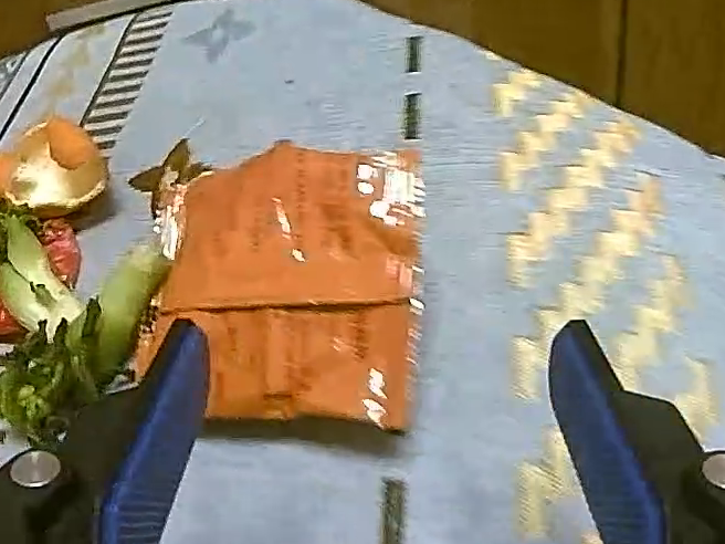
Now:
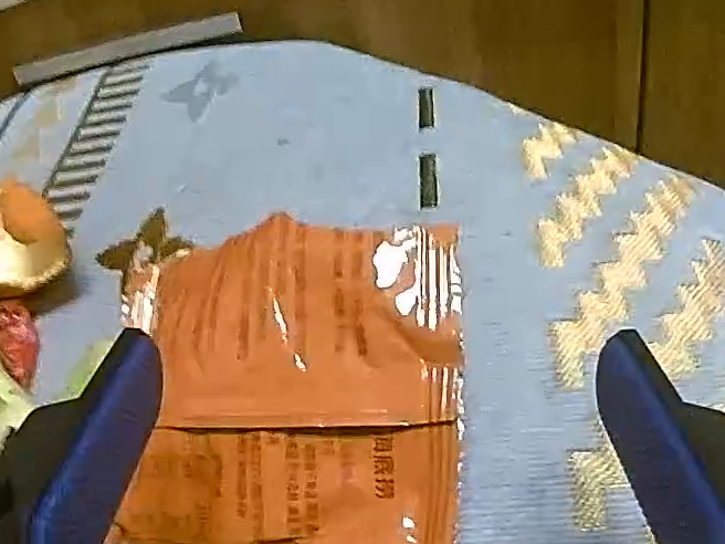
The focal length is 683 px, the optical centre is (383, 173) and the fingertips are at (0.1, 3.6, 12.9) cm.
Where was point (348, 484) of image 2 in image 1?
[331, 349]
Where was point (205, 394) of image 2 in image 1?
[223, 281]
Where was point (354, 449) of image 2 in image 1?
[337, 321]
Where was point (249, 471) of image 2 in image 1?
[257, 340]
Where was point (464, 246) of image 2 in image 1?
[434, 169]
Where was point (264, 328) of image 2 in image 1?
[271, 230]
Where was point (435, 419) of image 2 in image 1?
[400, 298]
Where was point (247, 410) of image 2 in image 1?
[256, 292]
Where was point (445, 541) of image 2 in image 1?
[404, 392]
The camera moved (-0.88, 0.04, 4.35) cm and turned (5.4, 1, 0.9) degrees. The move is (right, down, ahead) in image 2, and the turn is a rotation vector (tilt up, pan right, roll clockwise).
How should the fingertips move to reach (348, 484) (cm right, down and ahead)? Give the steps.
In image 1: (331, 349)
Lens distortion: too large to triangulate
Estimated depth ≈ 12.7 cm
Right of the camera ≈ -0.7 cm
Down from the camera ≈ 6.3 cm
Offset = (right, down, depth) - fingertips = (-0.7, 6.3, 12.7) - (0.1, 3.6, 12.9) = (-0.8, 2.7, -0.2) cm
Between the fingers? no
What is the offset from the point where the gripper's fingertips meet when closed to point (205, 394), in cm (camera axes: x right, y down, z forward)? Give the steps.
In image 1: (223, 281)
Lens distortion: too large to triangulate
Estimated depth ≈ 14.3 cm
Right of the camera ≈ -4.0 cm
Down from the camera ≈ 4.9 cm
Offset = (right, down, depth) - fingertips = (-4.0, 4.9, 14.3) - (0.1, 3.6, 12.9) = (-4.1, 1.3, 1.4) cm
Between the fingers? maybe
